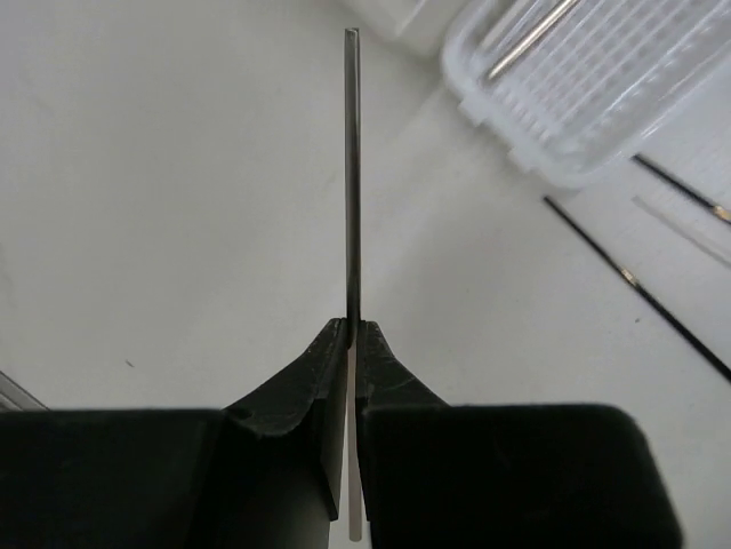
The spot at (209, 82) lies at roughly 11.2 in from the camera.
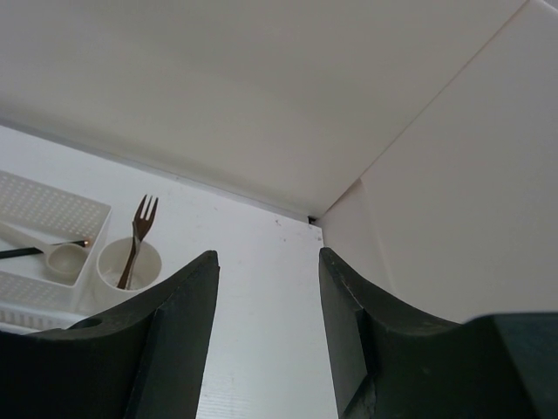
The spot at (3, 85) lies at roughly 20.7 in from the camera.
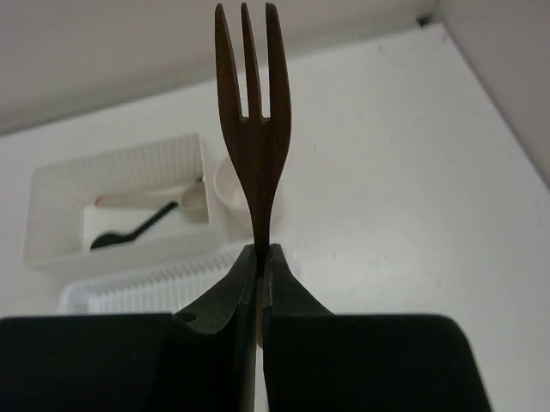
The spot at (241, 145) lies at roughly 4.5 in from the camera.
